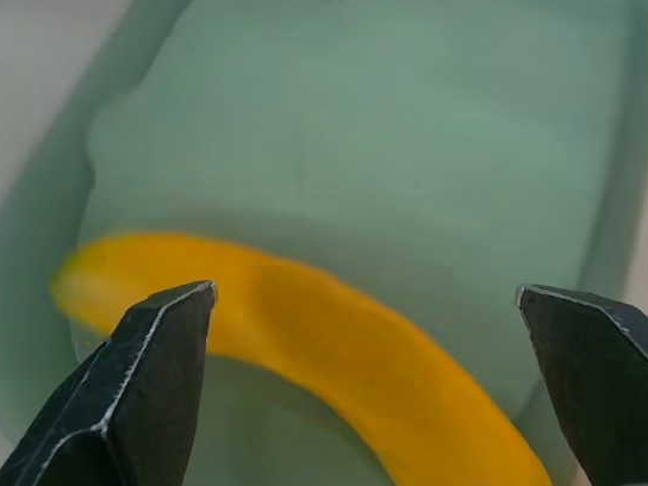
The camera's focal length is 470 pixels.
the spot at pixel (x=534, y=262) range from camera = 0.16 metres
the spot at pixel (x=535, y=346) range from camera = 0.09 metres
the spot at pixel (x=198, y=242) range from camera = 0.13 metres
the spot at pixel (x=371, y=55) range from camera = 0.19 metres
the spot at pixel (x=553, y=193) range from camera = 0.17 metres
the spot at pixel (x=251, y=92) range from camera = 0.18 metres
